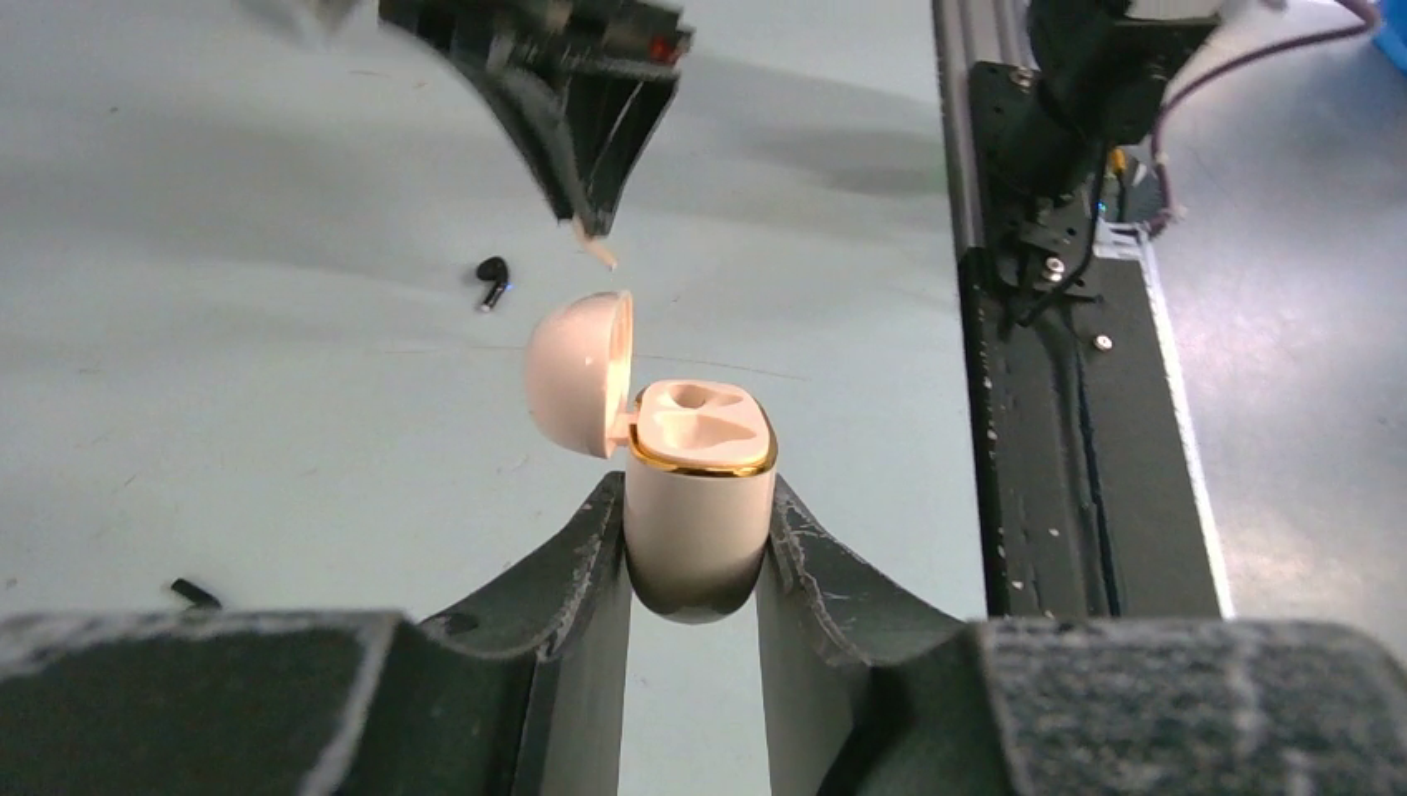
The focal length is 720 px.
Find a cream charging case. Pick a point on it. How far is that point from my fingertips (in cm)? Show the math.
Where the fingertips would meet: pixel (700, 490), depth ≈ 14.9 cm
Cream charging case: pixel (691, 430), depth ≈ 10.7 cm
Ahead = object depth - fingertip depth = 10.7 - 14.9 = -4.2 cm
Right of the fingertips ≈ -0.1 cm
Down from the fingertips ≈ -1.4 cm
Distance = sqrt(ahead^2 + right^2 + down^2) = sqrt((-4.2)^2 + (-0.1)^2 + (-1.4)^2) = 4.4 cm
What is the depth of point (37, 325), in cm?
36.2
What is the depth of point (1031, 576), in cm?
37.0
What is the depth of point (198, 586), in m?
0.320
